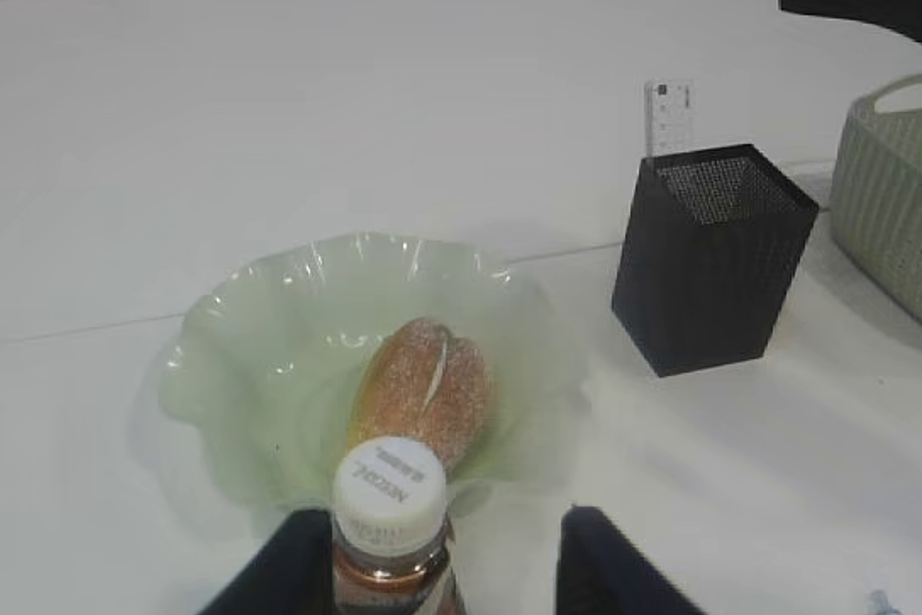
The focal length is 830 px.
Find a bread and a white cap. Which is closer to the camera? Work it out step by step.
Bread: pixel (426, 383), depth: about 40.6 cm
White cap: pixel (388, 482), depth: about 23.2 cm
Compare the depths: 23.2 < 40.6
Closer: white cap
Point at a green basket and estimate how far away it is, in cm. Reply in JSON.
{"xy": [900, 182], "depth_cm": 51.6}
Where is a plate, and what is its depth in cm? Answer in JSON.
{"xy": [268, 354], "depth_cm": 48.5}
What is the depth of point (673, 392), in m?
0.494
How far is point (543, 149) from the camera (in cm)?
70.6
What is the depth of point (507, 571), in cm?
40.2
